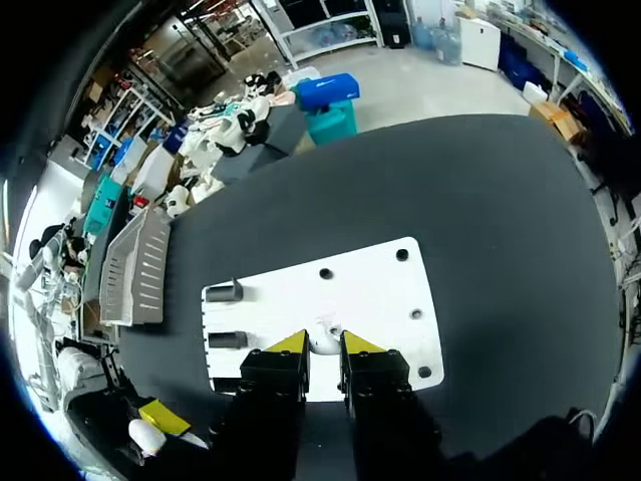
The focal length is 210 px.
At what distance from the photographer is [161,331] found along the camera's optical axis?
30.3 cm

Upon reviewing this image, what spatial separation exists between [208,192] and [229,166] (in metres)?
0.174

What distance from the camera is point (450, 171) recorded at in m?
0.221

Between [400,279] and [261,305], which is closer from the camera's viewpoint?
[400,279]

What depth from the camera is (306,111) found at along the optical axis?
1.048 meters

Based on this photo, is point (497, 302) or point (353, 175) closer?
point (497, 302)

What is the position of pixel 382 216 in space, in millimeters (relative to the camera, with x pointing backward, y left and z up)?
(-233, -71, 28)

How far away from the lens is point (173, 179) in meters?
1.248

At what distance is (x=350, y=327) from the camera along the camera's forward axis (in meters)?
0.197

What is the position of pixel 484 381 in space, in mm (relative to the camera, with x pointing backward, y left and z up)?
(-132, -170, -143)

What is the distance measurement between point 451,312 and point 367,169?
20.0cm

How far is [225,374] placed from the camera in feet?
0.732

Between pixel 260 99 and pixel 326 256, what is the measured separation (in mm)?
680

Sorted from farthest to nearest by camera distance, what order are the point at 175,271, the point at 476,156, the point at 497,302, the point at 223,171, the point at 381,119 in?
the point at 381,119 > the point at 223,171 > the point at 175,271 > the point at 476,156 > the point at 497,302

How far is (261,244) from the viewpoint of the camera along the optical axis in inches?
10.94

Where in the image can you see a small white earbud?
[323, 338]

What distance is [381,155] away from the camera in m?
0.262

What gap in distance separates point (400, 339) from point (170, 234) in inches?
18.76
